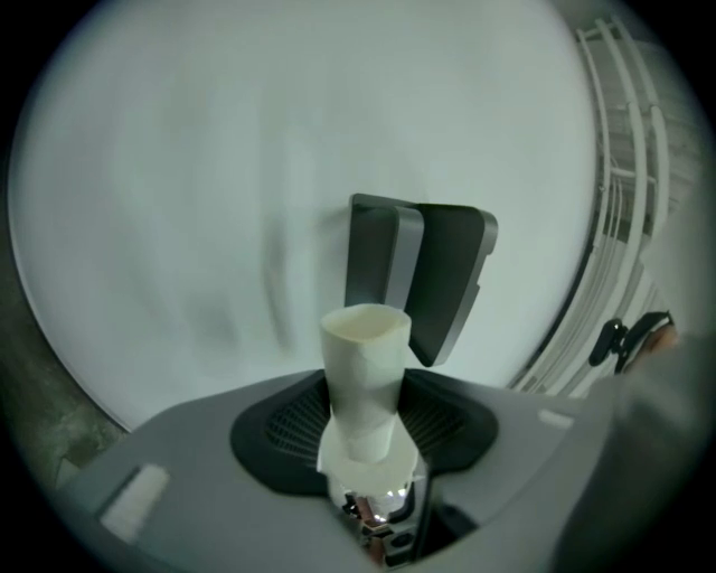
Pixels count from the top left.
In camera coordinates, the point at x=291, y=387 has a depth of 2.6 in.
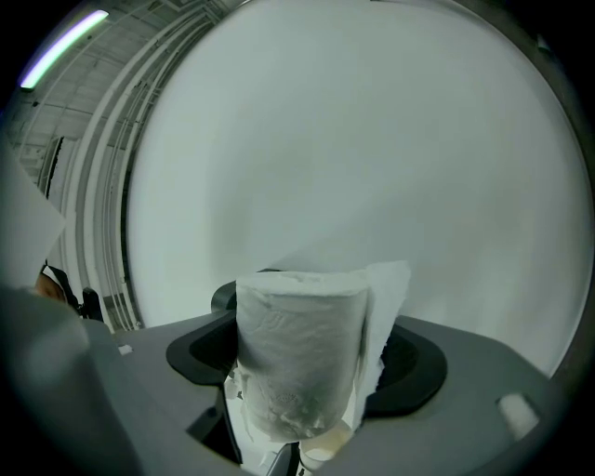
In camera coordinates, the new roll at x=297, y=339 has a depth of 2.8 in.
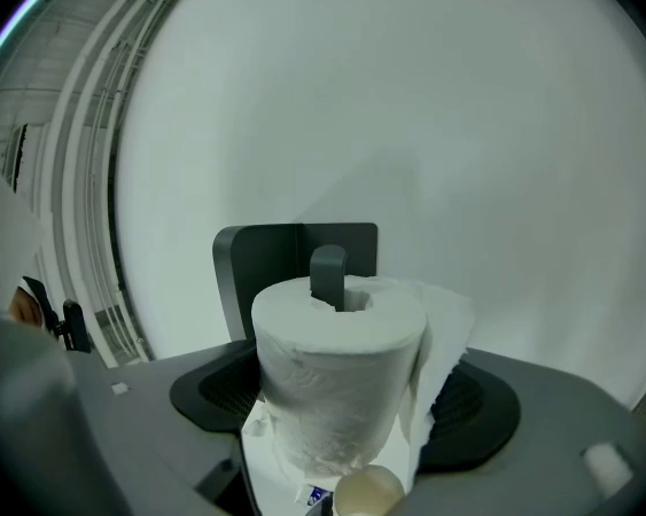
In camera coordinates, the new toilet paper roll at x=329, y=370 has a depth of 2.6 in.
